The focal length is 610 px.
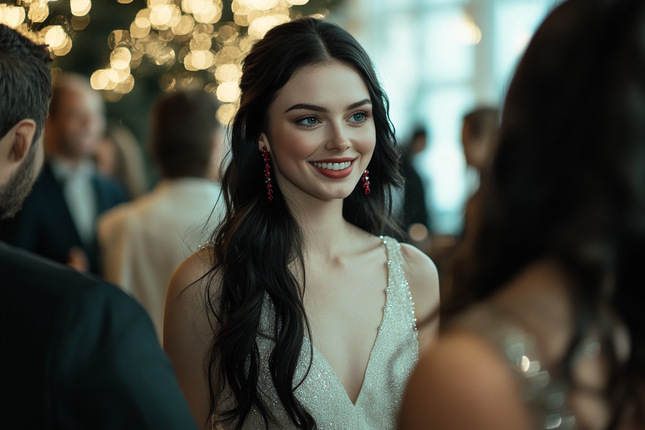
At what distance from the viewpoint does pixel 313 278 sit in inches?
72.8

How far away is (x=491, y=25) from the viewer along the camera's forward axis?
26.8ft

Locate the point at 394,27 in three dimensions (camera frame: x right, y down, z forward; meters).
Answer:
(1.06, -2.79, 9.04)

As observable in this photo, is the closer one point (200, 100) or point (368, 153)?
point (368, 153)

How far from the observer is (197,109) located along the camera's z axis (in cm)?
277

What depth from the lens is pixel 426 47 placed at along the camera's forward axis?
8.76m

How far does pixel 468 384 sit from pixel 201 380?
45.2 inches

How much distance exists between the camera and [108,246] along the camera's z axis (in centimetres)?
285

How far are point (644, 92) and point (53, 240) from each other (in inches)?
112

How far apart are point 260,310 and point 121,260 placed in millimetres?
1234

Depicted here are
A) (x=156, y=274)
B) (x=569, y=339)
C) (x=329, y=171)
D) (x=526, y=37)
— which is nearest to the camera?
(x=569, y=339)

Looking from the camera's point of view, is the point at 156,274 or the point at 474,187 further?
the point at 474,187

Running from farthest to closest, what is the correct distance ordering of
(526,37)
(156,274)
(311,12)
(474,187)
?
1. (526,37)
2. (311,12)
3. (474,187)
4. (156,274)

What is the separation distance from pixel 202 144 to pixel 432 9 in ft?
22.2

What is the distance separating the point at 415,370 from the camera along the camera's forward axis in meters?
0.83

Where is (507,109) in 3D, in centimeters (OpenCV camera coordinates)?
(26, -15, 85)

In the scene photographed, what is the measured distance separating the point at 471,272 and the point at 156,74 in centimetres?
482

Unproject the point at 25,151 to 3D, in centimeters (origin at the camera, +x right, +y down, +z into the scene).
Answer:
(-61, -13, 125)

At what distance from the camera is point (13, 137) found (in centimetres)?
124

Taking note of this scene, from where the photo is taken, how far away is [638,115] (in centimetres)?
74

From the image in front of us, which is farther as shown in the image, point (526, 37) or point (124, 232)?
point (526, 37)

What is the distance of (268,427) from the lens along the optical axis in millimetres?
1681

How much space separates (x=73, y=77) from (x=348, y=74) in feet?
8.31
